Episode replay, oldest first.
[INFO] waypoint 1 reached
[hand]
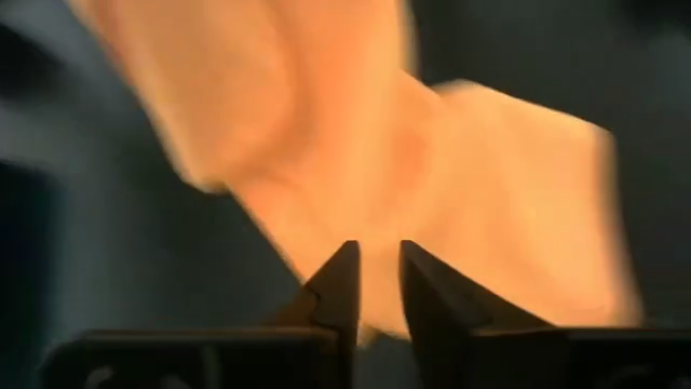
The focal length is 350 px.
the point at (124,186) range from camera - 0.264 metres
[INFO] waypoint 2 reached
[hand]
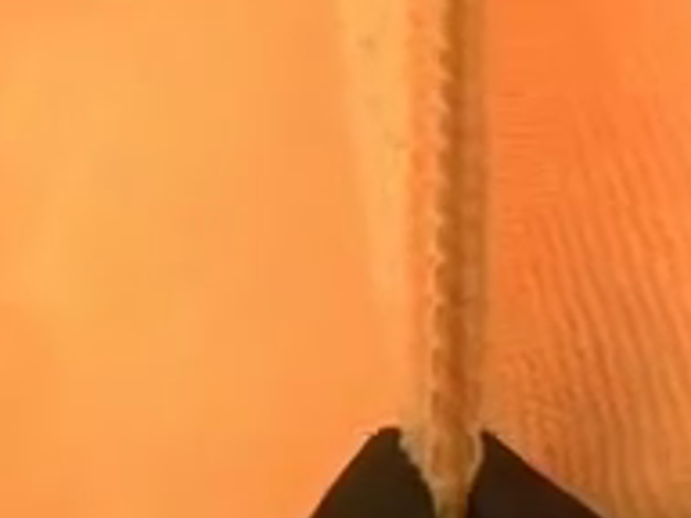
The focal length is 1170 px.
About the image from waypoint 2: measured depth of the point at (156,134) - 0.195 metres
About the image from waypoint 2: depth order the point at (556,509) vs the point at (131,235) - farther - the point at (131,235)
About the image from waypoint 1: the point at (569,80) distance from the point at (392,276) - 0.150 metres
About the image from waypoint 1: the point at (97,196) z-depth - 0.267 metres
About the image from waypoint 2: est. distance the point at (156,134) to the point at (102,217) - 0.017 metres
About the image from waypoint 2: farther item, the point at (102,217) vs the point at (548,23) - the point at (102,217)
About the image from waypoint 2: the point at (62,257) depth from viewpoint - 0.198 metres
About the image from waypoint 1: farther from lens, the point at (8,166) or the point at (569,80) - the point at (8,166)
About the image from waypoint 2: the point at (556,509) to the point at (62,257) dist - 0.130 metres
